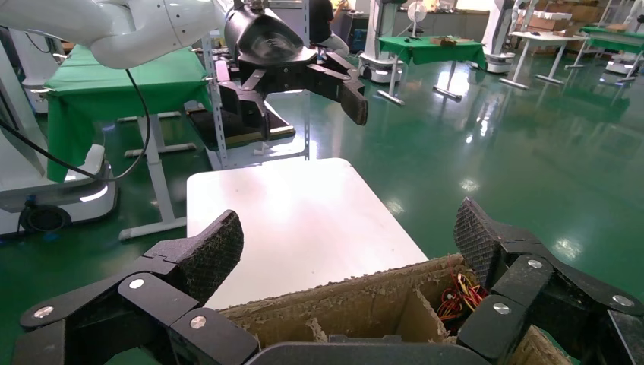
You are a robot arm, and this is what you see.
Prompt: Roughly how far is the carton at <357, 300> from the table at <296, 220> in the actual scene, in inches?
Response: 22.3 inches

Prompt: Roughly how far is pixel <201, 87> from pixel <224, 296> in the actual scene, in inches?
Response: 38.5 inches

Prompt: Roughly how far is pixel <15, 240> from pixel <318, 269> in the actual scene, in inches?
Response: 73.7 inches

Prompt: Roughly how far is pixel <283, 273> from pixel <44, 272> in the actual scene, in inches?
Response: 57.7 inches

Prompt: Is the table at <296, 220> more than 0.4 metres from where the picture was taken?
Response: Yes

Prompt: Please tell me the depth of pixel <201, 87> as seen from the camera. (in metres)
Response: 1.398 metres

